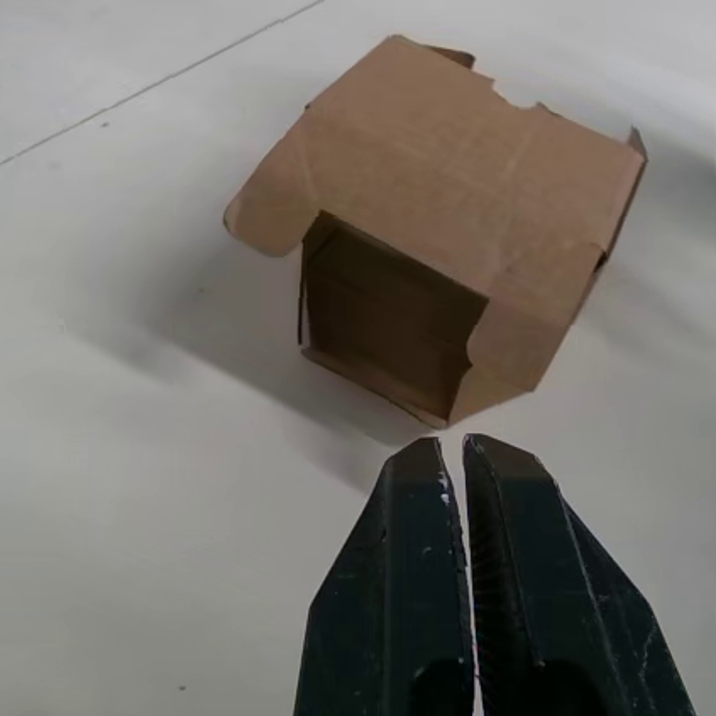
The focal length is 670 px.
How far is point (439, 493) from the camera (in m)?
0.075
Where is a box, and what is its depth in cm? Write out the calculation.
Position in the image: (454, 215)
Opposite edges: (281, 139), (580, 303)
Size in pixels = √((580 − 281)² + (303 − 139)²) = 341 px
Physical size ≈ 9.1 cm
Distance = focal length × physical size ÷ size in pixels = 670 × 9.1 ÷ 341 = 17.9 cm
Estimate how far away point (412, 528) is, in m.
0.070
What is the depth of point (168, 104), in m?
0.274
